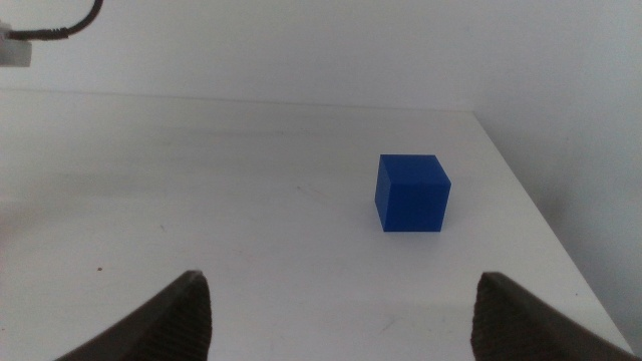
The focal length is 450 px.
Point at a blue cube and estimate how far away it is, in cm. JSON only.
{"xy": [411, 193], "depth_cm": 38.2}
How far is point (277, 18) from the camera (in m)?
0.599
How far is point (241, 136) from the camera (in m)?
0.541
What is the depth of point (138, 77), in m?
0.644
